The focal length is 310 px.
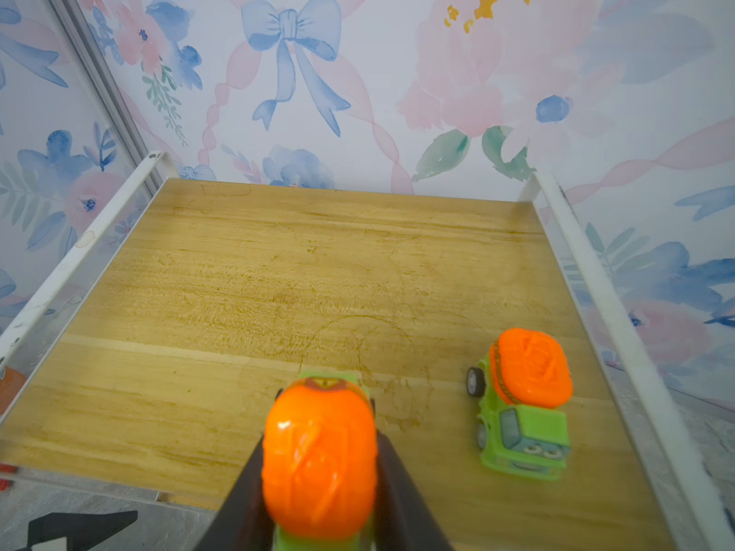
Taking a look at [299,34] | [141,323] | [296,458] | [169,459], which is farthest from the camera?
[299,34]

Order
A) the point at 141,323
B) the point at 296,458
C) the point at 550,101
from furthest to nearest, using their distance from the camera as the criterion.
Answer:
1. the point at 550,101
2. the point at 141,323
3. the point at 296,458

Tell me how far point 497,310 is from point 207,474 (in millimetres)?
168

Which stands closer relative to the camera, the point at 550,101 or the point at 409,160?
the point at 550,101

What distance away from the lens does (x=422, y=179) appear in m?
0.468

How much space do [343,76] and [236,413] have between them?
405mm

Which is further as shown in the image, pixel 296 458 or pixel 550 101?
pixel 550 101

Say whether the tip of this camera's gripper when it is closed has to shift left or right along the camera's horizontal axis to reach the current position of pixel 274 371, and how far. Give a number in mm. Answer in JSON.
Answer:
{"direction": "left", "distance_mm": 33}

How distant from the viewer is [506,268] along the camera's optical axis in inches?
8.30

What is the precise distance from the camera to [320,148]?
19.13 inches

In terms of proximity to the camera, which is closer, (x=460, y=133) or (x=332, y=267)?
(x=332, y=267)

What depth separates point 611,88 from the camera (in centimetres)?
34.0

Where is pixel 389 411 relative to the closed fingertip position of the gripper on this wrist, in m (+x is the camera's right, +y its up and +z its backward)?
(0.024, -0.010, -0.057)

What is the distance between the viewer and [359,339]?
170 mm

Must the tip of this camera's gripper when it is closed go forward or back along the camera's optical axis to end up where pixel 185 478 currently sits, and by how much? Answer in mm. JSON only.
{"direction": "forward", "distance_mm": 29}

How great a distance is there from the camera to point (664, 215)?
40.4 cm

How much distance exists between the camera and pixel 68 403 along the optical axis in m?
0.132

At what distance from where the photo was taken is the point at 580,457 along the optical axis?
0.488 ft

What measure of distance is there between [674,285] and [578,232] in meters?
0.375

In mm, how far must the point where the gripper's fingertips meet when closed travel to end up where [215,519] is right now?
38

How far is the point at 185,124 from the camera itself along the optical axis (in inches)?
21.33

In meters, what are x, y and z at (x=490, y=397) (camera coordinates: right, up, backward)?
(0.051, -0.049, -0.142)

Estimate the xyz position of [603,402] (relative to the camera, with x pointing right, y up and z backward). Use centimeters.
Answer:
(11.0, -5.7, -16.5)

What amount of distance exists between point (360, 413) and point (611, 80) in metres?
0.408

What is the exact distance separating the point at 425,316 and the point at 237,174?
53.7 cm

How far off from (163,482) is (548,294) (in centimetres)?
22.0

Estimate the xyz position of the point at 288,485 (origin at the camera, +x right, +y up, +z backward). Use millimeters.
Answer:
(-17, -41, -63)
